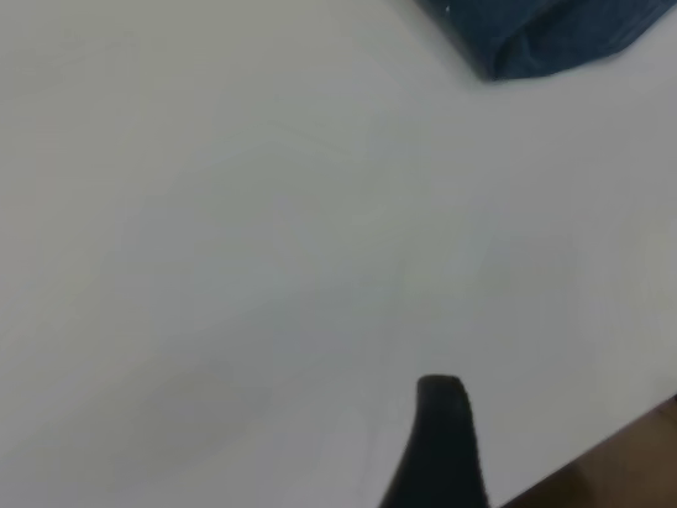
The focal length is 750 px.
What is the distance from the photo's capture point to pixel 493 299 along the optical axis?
1.512 ft

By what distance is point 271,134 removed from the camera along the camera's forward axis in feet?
1.683

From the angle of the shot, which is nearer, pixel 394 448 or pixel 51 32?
pixel 394 448

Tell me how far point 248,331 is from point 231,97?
0.173m

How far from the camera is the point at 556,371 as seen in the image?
0.442 metres

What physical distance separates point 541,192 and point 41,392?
0.329 metres

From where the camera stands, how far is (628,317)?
456 millimetres

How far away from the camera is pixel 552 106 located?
0.523 m

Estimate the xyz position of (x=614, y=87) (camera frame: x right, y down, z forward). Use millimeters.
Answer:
(194, -117, 531)

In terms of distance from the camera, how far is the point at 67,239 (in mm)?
478

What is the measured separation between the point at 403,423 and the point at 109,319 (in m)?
0.184

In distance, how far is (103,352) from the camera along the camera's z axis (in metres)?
0.446

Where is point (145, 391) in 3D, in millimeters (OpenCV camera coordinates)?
(-110, 78, 436)

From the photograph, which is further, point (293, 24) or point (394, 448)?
point (293, 24)

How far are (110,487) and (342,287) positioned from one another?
0.171m

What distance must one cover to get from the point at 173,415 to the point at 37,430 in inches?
2.91

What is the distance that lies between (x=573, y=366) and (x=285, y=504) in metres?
0.184

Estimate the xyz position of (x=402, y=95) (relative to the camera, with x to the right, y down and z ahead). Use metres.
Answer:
(0.044, -0.110, 0.527)

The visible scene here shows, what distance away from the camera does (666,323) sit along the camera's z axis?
17.92 inches

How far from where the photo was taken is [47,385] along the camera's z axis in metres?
0.438
